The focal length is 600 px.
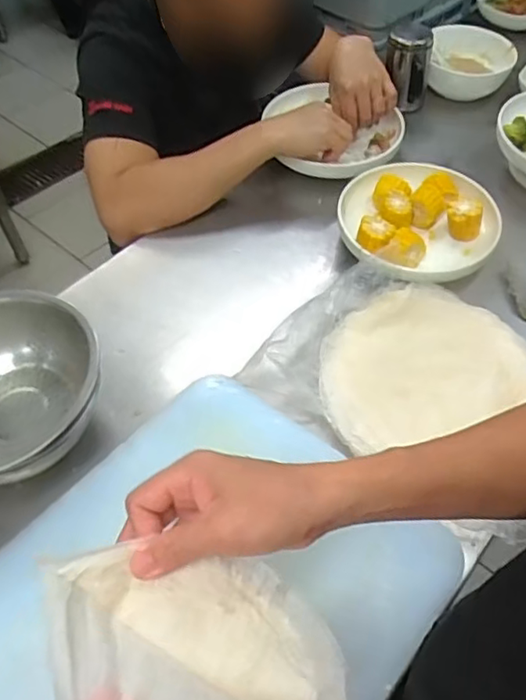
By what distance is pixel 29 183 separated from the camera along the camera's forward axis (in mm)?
2162

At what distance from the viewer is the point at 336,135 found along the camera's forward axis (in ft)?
2.80

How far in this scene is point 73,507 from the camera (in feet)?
2.00

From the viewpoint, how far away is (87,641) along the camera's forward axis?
1.170 ft

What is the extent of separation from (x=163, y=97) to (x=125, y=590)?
77.4 cm

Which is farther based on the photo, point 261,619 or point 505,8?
point 505,8

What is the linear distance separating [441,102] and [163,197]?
53.5 centimetres

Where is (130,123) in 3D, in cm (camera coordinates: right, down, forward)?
(-18.9, -33.2, 90.1)

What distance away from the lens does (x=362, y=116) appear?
36.24 inches

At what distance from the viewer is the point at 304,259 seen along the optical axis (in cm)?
83.7

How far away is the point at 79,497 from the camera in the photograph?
24.14 inches

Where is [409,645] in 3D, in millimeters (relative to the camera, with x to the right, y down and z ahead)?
(128, 256, 509)

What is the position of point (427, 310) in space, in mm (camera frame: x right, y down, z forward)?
(208, -50, 731)

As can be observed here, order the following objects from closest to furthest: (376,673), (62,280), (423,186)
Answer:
(376,673) < (423,186) < (62,280)

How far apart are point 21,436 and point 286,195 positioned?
0.51m

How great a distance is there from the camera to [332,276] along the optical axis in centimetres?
80.5

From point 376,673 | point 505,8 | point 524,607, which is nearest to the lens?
point 524,607

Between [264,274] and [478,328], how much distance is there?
0.990 feet

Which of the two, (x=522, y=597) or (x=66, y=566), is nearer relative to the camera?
(x=522, y=597)

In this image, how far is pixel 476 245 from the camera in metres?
0.79

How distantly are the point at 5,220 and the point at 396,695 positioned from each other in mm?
1820

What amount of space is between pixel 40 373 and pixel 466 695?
541 millimetres
